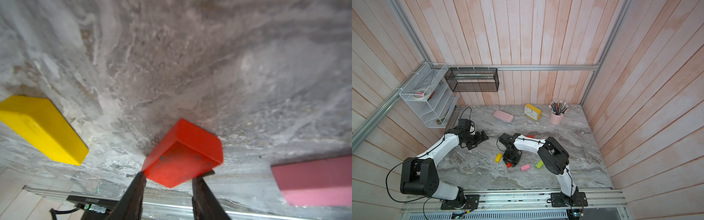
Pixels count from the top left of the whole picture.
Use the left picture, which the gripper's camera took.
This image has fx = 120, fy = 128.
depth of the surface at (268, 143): 6.9 cm
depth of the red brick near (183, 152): 6.5 cm
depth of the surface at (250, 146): 7.3 cm
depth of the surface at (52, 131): 7.8 cm
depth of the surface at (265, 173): 9.1 cm
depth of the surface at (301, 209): 12.5 cm
